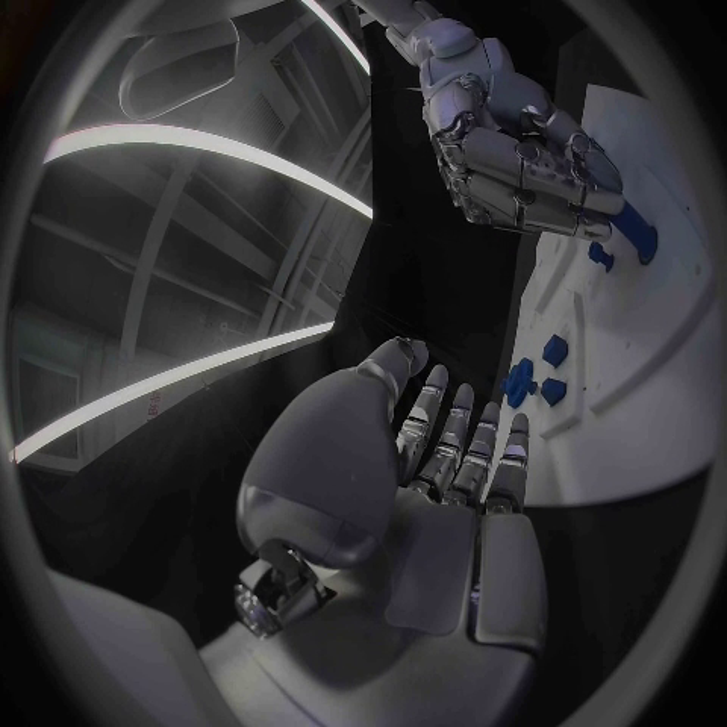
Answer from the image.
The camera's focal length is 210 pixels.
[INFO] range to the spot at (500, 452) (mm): 197
